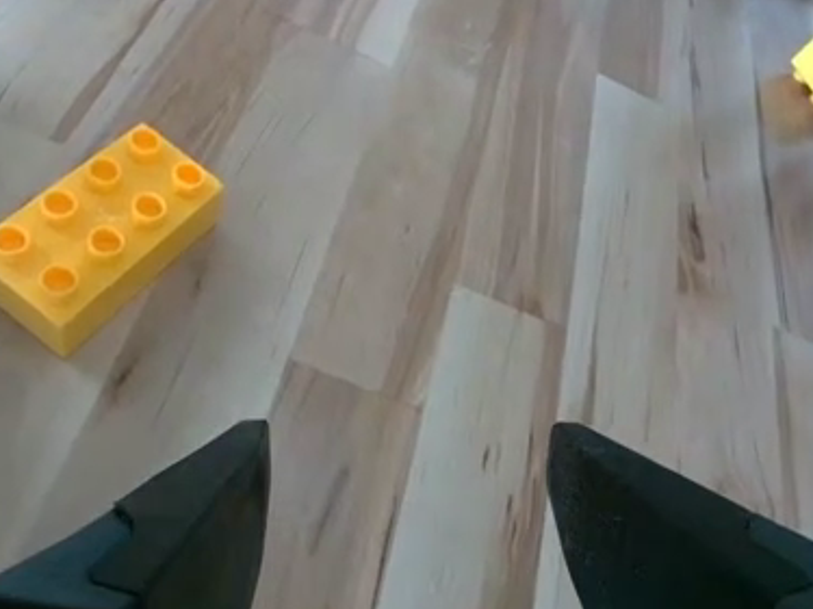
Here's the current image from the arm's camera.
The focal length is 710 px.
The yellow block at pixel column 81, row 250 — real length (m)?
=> 0.065 m
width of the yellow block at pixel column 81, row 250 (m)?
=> 0.034 m
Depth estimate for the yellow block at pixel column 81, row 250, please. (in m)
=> 0.181 m
